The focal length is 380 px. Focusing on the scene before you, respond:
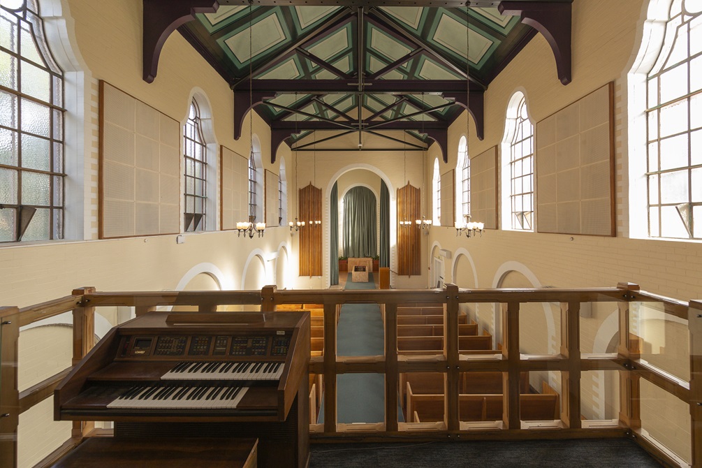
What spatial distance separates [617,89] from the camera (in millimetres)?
4012

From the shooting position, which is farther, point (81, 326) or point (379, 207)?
point (379, 207)

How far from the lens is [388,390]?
2248mm

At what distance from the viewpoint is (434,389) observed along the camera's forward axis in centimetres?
577

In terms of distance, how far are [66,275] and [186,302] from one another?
210 cm

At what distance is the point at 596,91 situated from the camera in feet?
14.2

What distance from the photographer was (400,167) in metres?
14.8

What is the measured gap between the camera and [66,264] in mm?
3457

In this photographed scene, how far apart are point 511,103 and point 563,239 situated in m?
2.97

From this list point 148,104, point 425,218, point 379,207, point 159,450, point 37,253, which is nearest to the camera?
point 159,450

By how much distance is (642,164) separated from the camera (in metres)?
3.86

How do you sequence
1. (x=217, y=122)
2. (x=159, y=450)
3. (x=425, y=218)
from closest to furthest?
(x=159, y=450), (x=217, y=122), (x=425, y=218)

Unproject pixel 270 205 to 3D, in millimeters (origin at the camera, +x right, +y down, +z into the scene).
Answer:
(-2476, -893, 11586)

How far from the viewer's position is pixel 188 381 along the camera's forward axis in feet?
5.98

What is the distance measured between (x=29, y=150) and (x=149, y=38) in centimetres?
232

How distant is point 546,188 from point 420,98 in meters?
6.23

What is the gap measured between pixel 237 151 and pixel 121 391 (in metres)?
7.25

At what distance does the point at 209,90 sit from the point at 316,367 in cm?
617

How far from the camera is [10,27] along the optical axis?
3.14 metres

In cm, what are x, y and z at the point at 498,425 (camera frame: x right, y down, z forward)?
(91, 118, 233)

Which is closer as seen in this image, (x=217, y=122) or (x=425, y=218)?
(x=217, y=122)

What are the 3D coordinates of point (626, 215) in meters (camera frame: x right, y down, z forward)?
(2.86, -0.19, 3.89)

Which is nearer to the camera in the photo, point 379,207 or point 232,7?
point 232,7
